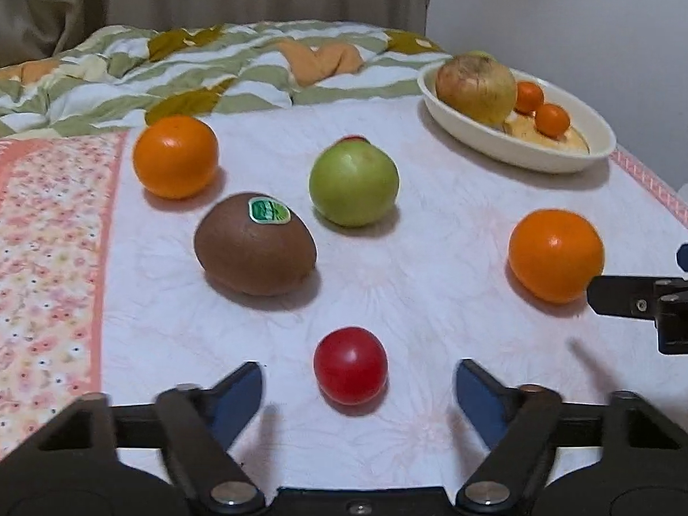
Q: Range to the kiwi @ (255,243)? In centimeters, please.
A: 19.5 centimeters.
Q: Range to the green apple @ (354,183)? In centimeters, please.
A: 23.6 centimeters.
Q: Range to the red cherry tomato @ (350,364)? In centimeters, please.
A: 16.6 centimeters.
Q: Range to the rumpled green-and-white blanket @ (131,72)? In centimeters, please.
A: 85.7 centimeters.
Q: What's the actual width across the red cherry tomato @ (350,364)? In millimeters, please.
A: 30 millimeters.
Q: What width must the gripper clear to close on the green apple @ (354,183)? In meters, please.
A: 0.053 meters.
